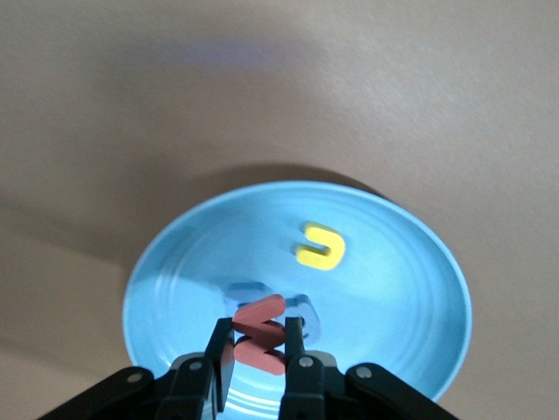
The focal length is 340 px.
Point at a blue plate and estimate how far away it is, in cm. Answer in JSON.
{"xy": [390, 306], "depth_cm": 20.7}
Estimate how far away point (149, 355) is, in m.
0.208
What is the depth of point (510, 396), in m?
0.240
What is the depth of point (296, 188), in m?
0.160
